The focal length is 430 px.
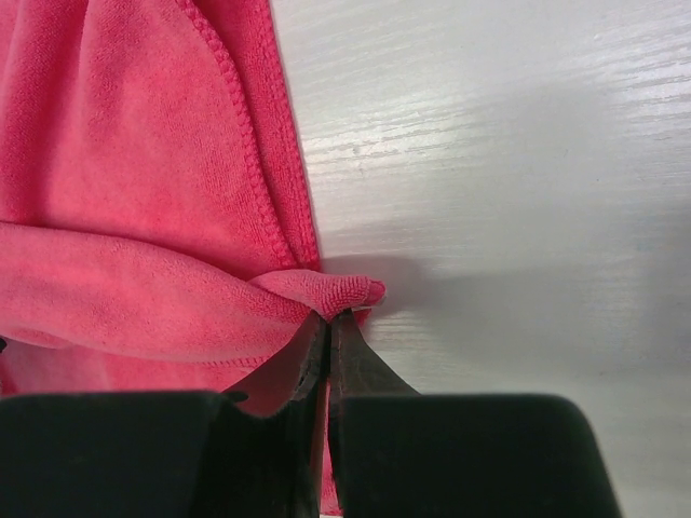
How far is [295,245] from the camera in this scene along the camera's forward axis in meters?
0.169

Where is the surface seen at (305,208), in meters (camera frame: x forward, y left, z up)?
(0.164, 0.016, 0.020)

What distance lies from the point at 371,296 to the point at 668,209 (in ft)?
0.296

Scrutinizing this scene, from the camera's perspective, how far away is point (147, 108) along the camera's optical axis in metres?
0.181

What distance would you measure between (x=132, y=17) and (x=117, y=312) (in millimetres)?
130

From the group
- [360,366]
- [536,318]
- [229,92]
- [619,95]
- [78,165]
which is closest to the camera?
[360,366]

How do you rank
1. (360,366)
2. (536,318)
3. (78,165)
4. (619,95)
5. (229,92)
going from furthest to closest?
(78,165), (229,92), (536,318), (619,95), (360,366)

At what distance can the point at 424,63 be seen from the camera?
0.135 metres

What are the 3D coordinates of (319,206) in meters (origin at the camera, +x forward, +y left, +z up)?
(0.163, 0.011, 0.021)

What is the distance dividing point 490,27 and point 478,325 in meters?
0.095

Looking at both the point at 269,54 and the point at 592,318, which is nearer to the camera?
the point at 592,318

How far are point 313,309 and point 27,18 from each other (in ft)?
0.599

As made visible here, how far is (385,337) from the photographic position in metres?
0.165

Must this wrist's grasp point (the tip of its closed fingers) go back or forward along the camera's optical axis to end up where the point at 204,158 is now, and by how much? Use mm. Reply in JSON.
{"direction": "forward", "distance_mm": 24}

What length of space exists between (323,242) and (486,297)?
0.209 ft

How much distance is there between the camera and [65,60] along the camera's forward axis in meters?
0.194

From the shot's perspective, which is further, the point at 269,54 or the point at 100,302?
the point at 100,302

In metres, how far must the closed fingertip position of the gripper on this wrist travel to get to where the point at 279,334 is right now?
0.032

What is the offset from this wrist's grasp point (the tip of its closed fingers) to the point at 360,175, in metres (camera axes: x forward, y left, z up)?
(0.004, -0.010, 0.050)

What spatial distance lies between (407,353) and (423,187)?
0.207ft

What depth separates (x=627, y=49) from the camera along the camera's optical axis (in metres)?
0.113

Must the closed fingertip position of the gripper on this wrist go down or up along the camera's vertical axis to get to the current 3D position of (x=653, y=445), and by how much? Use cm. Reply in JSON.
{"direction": "down", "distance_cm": 3.9}

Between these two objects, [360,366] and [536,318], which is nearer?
[360,366]

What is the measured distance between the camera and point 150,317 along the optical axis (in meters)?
0.195

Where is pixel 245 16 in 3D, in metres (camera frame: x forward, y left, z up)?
(0.154, 0.037, 0.089)

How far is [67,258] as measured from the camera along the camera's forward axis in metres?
0.213

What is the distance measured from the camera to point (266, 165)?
0.166 metres
